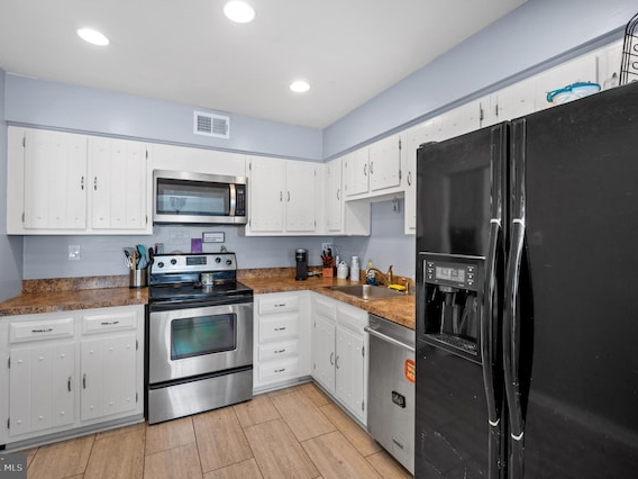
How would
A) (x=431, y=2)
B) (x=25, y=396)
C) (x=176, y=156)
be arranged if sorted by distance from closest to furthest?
(x=431, y=2), (x=25, y=396), (x=176, y=156)

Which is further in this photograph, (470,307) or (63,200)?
(63,200)

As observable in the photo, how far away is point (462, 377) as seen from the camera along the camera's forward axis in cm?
127

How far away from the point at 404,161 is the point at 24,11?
2466mm

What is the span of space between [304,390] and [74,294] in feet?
6.97

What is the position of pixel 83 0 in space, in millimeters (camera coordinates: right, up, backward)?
(-1225, 1239, -1569)

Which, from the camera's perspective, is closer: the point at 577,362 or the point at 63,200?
the point at 577,362

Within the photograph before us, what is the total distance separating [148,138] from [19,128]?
0.87m

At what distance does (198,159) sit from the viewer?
114 inches

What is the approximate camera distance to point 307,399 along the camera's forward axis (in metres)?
2.70

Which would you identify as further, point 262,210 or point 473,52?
point 262,210

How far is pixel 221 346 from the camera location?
8.43 feet

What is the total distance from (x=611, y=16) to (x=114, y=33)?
2.53m

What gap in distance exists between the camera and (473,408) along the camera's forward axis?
4.03 feet

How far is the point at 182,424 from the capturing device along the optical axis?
2.31 meters

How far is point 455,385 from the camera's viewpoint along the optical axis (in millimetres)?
1304

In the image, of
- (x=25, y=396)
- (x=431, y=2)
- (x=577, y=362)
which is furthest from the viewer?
(x=25, y=396)

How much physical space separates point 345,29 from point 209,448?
2786 mm

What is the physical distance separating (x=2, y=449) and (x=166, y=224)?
1.88m

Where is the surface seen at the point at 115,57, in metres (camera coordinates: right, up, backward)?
(-1.40, 1.24, -2.08)

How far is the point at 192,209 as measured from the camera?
2.80 meters

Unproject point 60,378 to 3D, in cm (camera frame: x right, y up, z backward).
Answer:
(-176, -94, -204)

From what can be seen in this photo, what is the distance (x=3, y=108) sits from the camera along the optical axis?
2.21m
